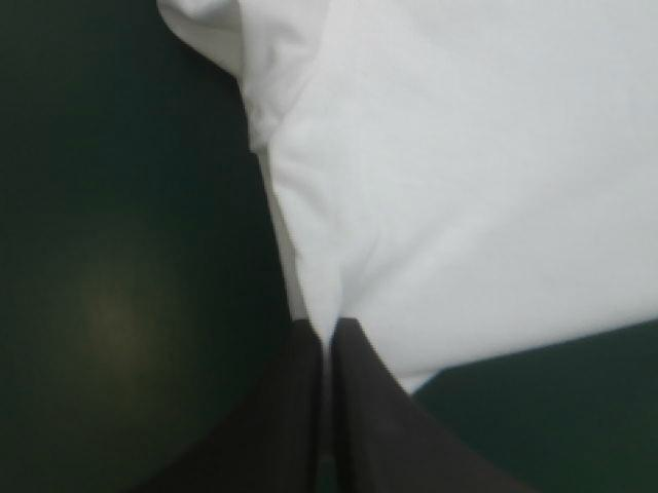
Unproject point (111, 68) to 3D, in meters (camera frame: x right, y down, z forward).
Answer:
(-0.076, -0.055, 0.184)

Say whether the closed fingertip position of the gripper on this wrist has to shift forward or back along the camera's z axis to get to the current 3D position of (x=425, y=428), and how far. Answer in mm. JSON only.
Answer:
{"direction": "back", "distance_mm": 46}

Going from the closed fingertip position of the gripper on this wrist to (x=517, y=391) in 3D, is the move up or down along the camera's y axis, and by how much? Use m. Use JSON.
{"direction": "down", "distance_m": 0.032}

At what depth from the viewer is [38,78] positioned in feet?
0.60

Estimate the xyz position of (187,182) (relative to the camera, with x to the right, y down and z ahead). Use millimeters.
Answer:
(-50, -14, 186)

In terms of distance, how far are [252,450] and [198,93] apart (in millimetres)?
145

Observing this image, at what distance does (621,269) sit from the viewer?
18.2 cm

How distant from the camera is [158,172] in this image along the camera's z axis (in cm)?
18.5

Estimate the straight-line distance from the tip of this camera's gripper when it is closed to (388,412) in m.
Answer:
0.04

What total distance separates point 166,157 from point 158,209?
1.9 cm

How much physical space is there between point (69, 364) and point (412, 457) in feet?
0.53

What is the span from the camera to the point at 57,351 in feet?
0.61

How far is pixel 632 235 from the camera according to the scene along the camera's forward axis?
18.2cm

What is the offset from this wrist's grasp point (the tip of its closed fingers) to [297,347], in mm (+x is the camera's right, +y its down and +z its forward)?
(-7, -7, -21)

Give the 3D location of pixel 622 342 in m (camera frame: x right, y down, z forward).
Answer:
(0.110, 0.045, 0.190)

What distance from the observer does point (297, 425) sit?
0.244ft

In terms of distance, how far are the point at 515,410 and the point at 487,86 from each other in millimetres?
119

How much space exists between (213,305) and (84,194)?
2.41 inches

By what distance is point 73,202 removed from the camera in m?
0.18

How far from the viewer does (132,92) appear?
0.605 ft

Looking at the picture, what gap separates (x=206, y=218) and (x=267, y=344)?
2.04 inches

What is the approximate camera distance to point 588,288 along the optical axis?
18.1 cm
